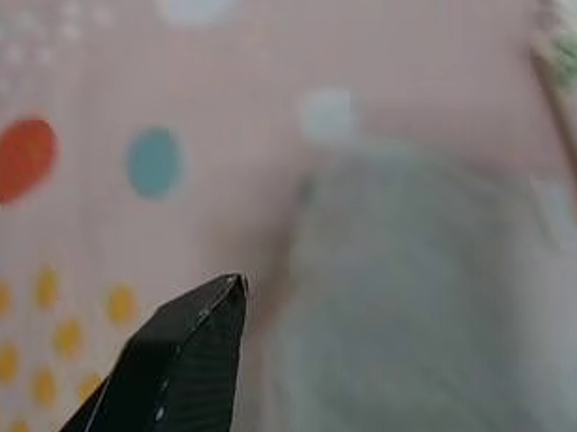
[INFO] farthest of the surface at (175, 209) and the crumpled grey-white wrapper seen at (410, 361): the surface at (175, 209)
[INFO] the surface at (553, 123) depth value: 0.154 metres
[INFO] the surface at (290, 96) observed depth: 0.162 metres
